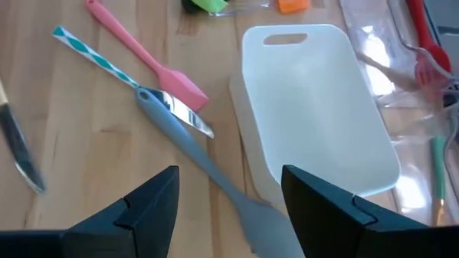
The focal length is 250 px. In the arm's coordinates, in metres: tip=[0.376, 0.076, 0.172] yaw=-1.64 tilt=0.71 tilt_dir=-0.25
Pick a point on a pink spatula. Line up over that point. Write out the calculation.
Pink spatula: pixel (175, 83)
Spot straight below the gripper: (198, 205)
Gap right in the image ≈ -0.031 m
Gap up in the image ≈ 0.146 m
Image right, in the arm's axes = (cos(yaw), sin(yaw)) = (cos(-1.64), sin(-1.64)) = (-0.069, -0.998)
Image up, in the arm's axes = (-sin(yaw), cos(yaw)) = (0.998, -0.069)
Move = gap right × image right + gap up × image up = -0.031 × (-0.069, -0.998) + 0.146 × (0.998, -0.069) = (0.148, 0.021) m
Goal = tip + move = (0.376, 0.076) + (0.148, 0.021) = (0.524, 0.097) m
Distance to move = √(0.148² + 0.021²) = 0.149 m
Lined up already (within 0.02 m)? 0.149 ≥ 0.02, so no
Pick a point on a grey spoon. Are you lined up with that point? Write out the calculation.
Grey spoon: pixel (265, 225)
Spot straight below the gripper: (198, 205)
Gap right in the image ≈ 0.079 m
Gap up in the image ≈ -0.021 m
Image right, in the arm's axes = (cos(yaw), sin(yaw)) = (cos(-1.64), sin(-1.64)) = (-0.069, -0.998)
Image up, in the arm's axes = (-sin(yaw), cos(yaw)) = (0.998, -0.069)
Move = gap right × image right + gap up × image up = 0.079 × (-0.069, -0.998) + (-0.021) × (0.998, -0.069) = (-0.026, -0.077) m
Goal = tip + move = (0.376, 0.076) + (-0.026, -0.077) = (0.350, -0.001) m
Distance to move = √((-0.026)² + (-0.077)²) = 0.081 m
Lined up (within 0.02 m)? 0.081 ≥ 0.02, so no
